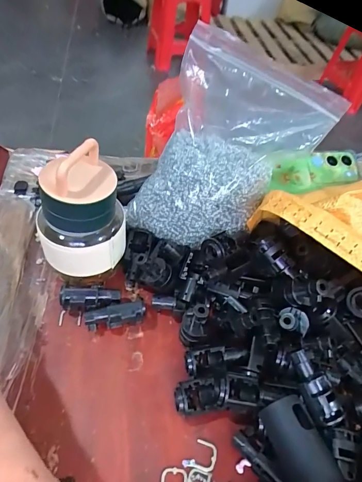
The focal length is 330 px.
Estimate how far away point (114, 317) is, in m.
0.292
